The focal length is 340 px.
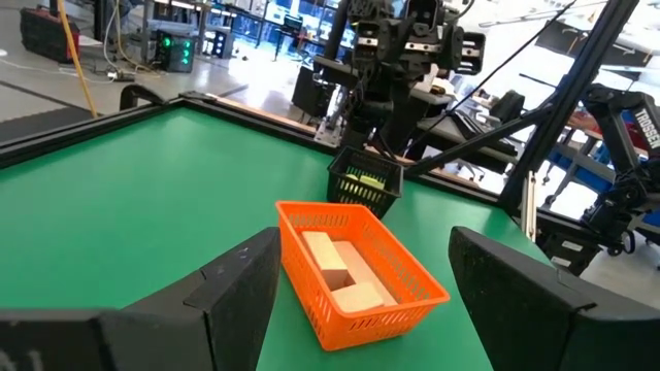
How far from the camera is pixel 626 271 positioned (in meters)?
2.62

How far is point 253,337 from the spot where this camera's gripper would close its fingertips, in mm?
44

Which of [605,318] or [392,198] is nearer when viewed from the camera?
[605,318]

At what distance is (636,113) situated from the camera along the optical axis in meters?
0.66

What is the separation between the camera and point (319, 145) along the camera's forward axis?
68.0 centimetres

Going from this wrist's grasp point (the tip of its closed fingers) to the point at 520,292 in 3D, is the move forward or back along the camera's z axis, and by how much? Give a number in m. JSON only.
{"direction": "back", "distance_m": 0.039}

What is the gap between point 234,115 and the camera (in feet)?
2.23

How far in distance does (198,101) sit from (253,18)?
12.952 feet

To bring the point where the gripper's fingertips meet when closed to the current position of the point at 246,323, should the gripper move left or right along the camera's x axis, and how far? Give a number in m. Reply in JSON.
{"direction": "left", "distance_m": 0.030}

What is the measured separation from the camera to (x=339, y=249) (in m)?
0.37

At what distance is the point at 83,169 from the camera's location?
1.260 ft

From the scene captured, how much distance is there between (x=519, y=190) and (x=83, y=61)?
409.2 cm

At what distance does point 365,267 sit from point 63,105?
2962 mm

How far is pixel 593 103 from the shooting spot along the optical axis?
69.0 centimetres

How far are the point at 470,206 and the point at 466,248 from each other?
0.63 meters

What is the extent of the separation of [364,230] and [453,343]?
0.467 ft

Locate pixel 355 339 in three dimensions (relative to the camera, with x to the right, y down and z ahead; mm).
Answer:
(18, 123, 271)

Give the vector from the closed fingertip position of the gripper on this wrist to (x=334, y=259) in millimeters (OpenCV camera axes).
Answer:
(-8, 49, 215)

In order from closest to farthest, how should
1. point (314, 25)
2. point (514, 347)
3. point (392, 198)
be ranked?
1. point (514, 347)
2. point (392, 198)
3. point (314, 25)

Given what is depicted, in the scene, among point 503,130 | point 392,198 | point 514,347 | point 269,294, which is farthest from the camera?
point 503,130

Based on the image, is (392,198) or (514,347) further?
(392,198)

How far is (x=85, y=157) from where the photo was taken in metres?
0.41

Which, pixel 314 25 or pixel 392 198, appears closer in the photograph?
pixel 392 198

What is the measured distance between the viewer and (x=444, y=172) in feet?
2.53

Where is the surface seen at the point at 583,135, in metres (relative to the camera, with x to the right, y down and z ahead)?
(2.513, -0.534, 3.317)

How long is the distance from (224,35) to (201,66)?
1.689ft

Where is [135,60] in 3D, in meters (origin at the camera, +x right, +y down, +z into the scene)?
(-2.198, -1.434, 3.690)
